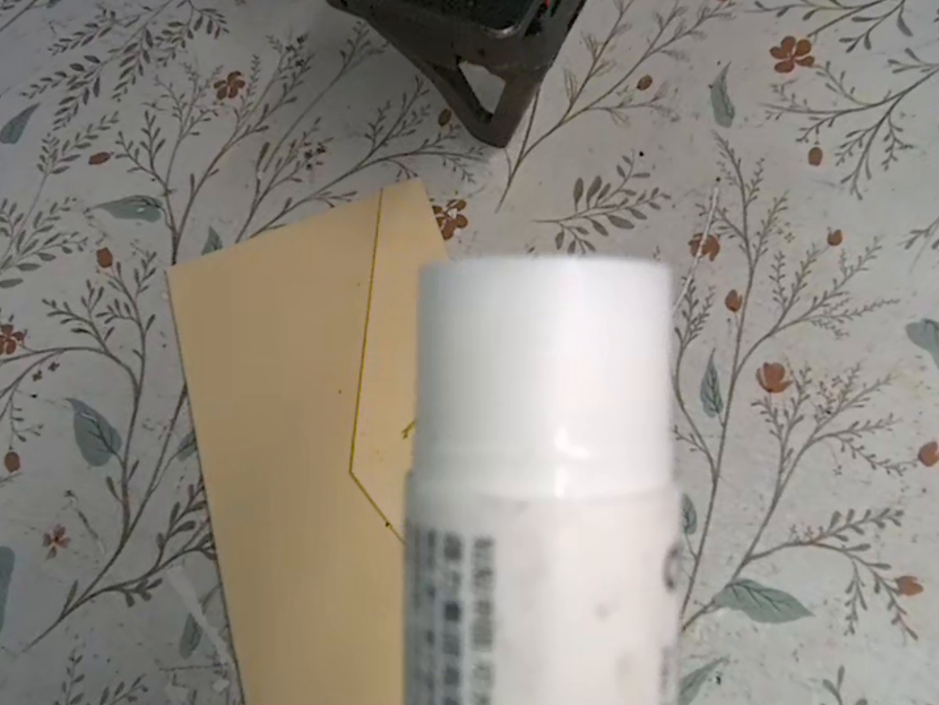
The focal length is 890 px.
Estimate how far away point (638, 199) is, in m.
0.358
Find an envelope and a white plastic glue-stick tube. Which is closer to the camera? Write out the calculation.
Envelope: at (294, 311), depth ≈ 34.8 cm
White plastic glue-stick tube: at (540, 498), depth ≈ 6.8 cm
Comparison: 6.8 < 34.8
Closer: white plastic glue-stick tube
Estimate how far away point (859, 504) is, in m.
0.299
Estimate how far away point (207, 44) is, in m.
0.415
